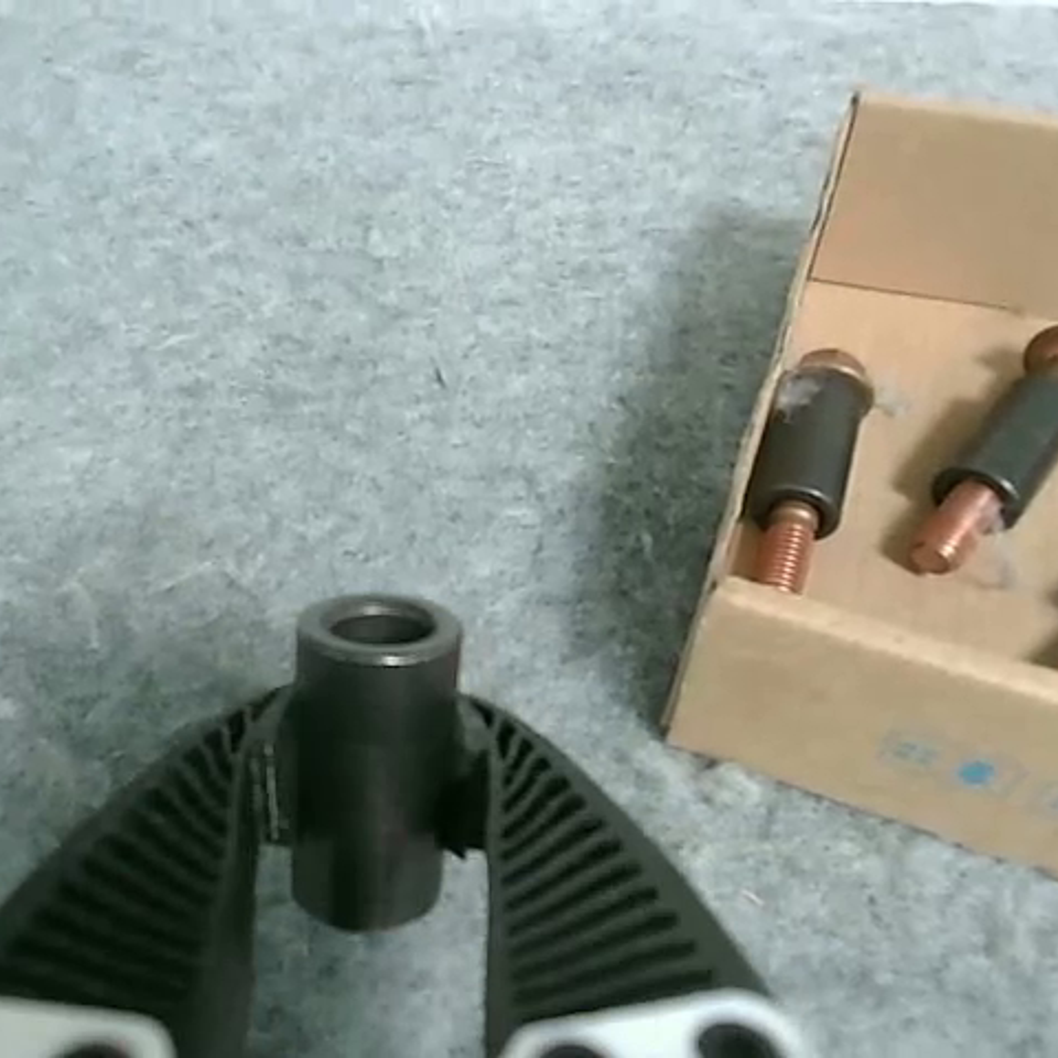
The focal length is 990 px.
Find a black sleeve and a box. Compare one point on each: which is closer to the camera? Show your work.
Black sleeve: at (371, 748), depth ≈ 11.3 cm
Box: at (884, 695), depth ≈ 14.5 cm
Depths: 11.3 < 14.5
Closer to the camera: black sleeve
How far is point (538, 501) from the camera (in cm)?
22.6
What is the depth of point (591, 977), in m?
0.08
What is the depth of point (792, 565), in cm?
19.9
